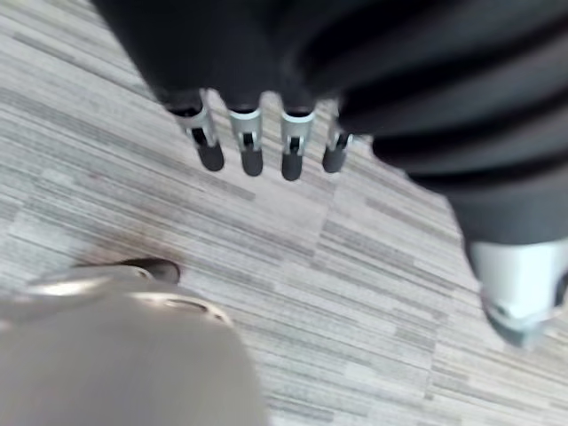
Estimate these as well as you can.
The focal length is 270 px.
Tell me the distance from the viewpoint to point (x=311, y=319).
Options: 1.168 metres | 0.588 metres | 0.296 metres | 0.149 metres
0.588 metres
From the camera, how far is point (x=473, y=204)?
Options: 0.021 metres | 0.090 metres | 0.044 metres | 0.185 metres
0.090 metres
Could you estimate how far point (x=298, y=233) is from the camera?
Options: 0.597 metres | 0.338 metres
0.597 metres
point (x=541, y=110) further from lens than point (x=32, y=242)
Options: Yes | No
No
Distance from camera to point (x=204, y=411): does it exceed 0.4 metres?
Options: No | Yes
No
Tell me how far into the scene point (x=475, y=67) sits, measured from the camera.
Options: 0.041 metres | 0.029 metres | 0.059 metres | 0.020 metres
0.059 metres
